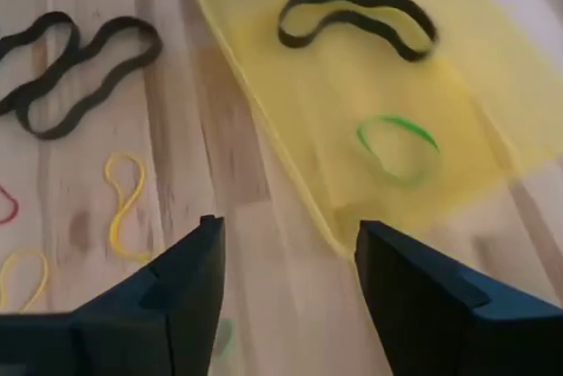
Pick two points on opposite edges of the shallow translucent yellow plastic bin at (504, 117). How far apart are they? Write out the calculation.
Real span ≈ 23.5 cm
Opposite edges: (261, 121), (489, 0)
Span in pixels = √((489 - 261)² + (121 - 0)²) = 258 px
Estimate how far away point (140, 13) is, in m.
0.37
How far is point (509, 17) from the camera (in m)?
0.34
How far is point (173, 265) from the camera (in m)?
0.07
